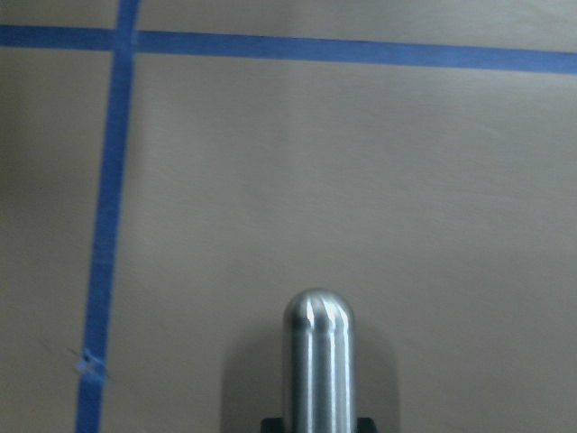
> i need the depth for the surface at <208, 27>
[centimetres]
19.3 centimetres.
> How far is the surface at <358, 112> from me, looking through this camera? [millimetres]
194 millimetres.
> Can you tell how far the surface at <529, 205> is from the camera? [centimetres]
19.6 centimetres.
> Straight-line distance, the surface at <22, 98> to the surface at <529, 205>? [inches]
9.3 inches.
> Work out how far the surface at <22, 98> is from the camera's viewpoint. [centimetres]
18.6 centimetres.
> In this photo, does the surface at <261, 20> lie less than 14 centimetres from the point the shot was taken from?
No.
